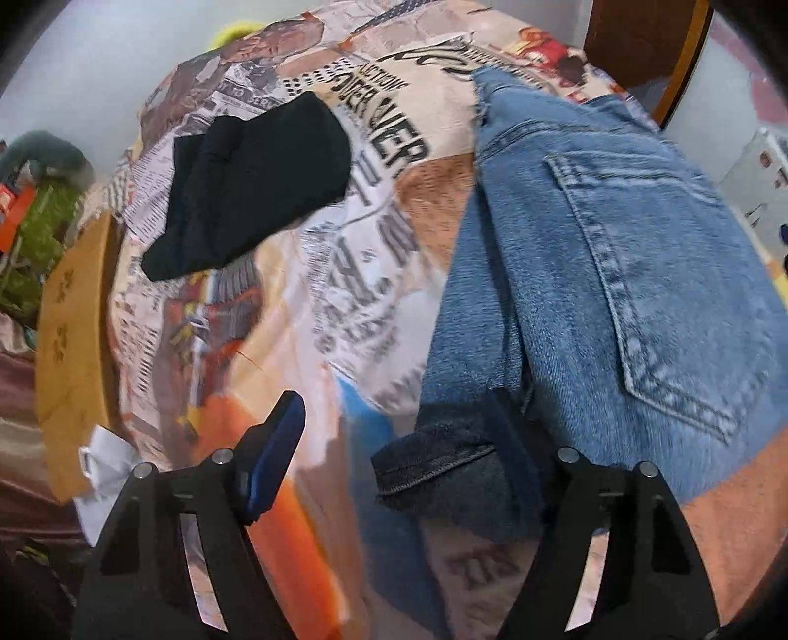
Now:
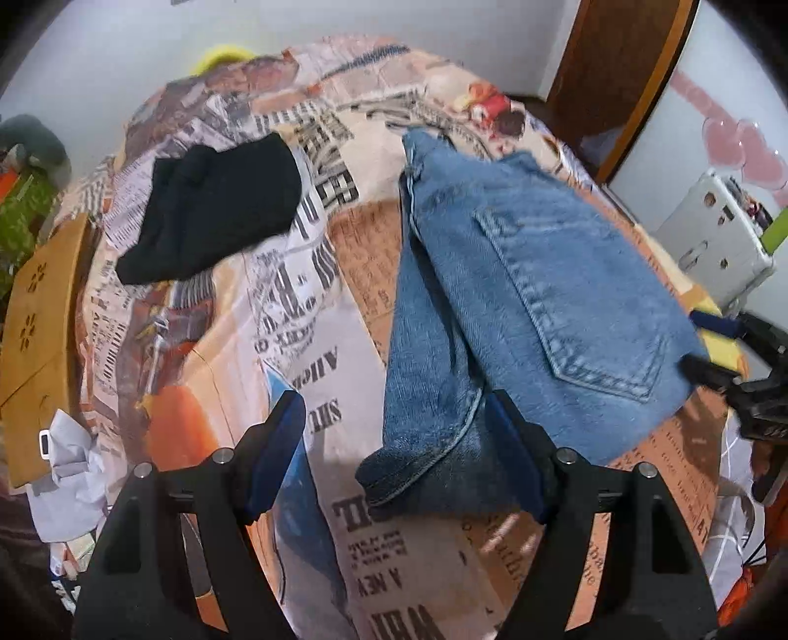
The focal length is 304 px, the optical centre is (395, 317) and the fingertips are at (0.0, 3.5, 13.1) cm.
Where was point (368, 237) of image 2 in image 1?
[449, 199]
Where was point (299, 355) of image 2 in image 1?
[379, 356]
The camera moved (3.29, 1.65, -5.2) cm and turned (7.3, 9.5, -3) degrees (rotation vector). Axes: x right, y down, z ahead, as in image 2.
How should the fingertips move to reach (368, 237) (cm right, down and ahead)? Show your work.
Same point in image 1: (449, 199)
Lens distortion: too large to triangulate
Depth by eye: about 28.0 cm
Right of the camera: about -2.5 cm
Down from the camera: about -7.6 cm
From the fingertips = (right, down, depth) - fingertips = (-2.5, -7.6, 28.0) - (0.0, 3.5, 13.1) = (-2.5, -11.1, 14.9) cm
Between the fingers? no
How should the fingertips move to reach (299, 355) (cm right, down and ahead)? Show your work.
Same point in image 1: (379, 356)
Lens distortion: small
Without the rotation = (379, 356) rotated by (-7.3, -9.5, 3) degrees = (323, 395)
Shift in y = 395 - 355 = 40 px
Pixels from centre = 395 - 317 = 78 px
Depth = (focal length * move down - pixels from centre * move ahead) / shift = (304 * 1.65 - 78 * (-5.2)) / 40 = (501.6 - (-405.6)) / 40 = 907.2 / 40 = 22.7 cm
Right of the camera: about -7.5 cm
Down from the camera: about 2.9 cm
From the fingertips = (right, down, depth) - fingertips = (-7.5, 2.9, 22.7) - (0.0, 3.5, 13.1) = (-7.5, -0.6, 9.6) cm
Between the fingers? no
